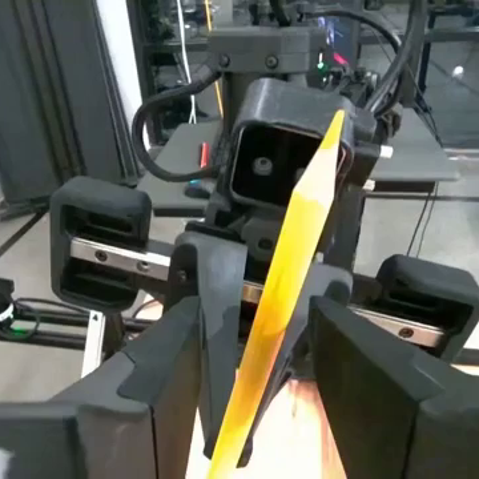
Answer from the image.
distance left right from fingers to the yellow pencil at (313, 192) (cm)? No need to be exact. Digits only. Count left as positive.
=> -1
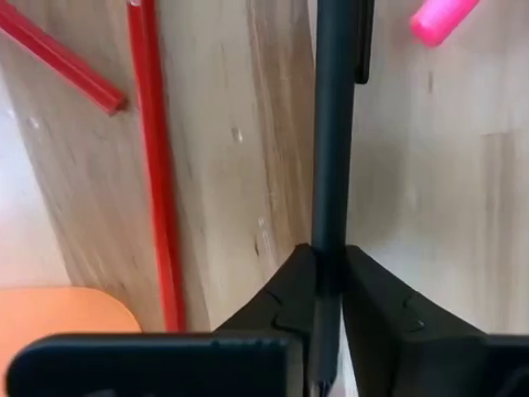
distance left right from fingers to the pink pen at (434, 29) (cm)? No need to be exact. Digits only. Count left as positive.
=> -2
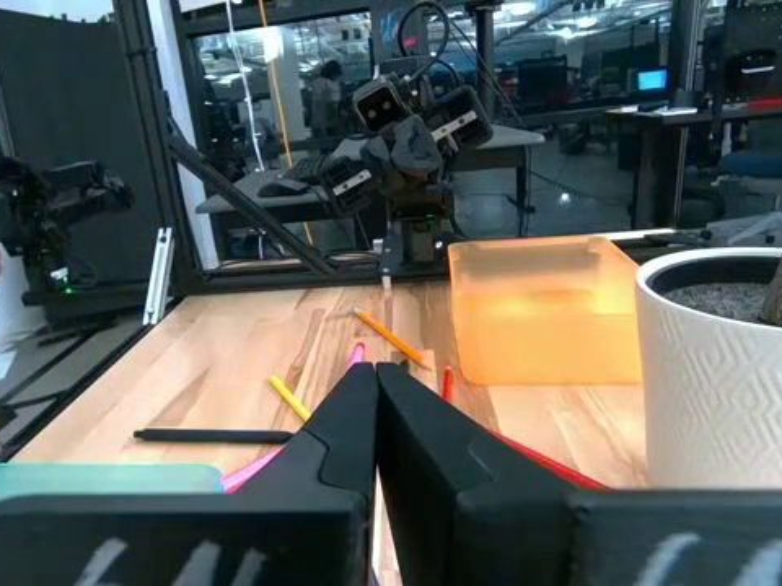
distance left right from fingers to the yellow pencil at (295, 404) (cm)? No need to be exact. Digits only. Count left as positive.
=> +4
